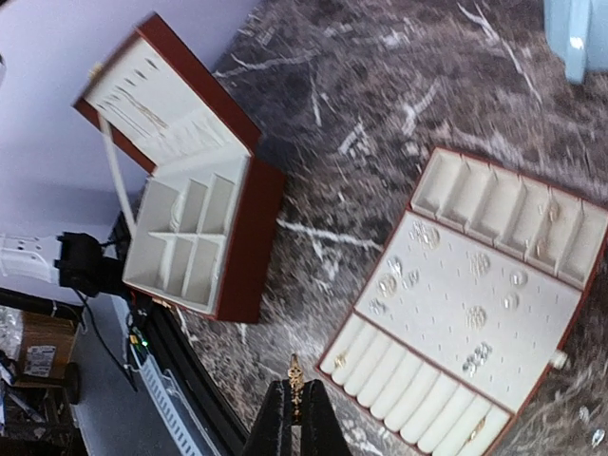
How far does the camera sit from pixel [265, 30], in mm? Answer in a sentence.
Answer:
Along the camera's viewing axis, pixel [265, 30] is 519 millimeters out.
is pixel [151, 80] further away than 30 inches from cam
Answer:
no
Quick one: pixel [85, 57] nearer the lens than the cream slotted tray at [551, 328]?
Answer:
no
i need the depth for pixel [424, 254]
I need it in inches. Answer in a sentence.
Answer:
Along the camera's viewing axis, pixel [424, 254] is 9.0 inches out.
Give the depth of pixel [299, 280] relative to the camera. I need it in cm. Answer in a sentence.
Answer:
Looking through the camera, pixel [299, 280] is about 31.8 centimeters away.
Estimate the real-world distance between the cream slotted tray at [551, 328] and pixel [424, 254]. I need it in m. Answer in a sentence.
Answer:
The cream slotted tray at [551, 328] and pixel [424, 254] sit about 0.108 meters from each other.
